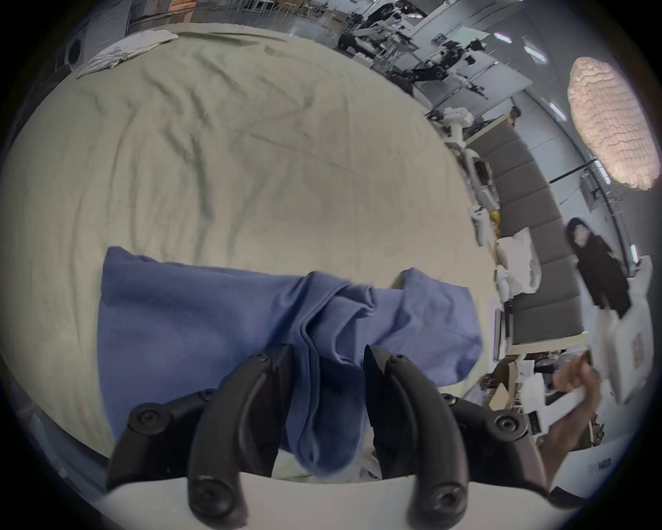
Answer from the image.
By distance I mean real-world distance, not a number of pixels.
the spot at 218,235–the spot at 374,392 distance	15.9 cm.
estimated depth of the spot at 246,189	16.9 cm.
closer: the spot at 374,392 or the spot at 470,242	The spot at 374,392.
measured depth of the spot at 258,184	17.7 cm.
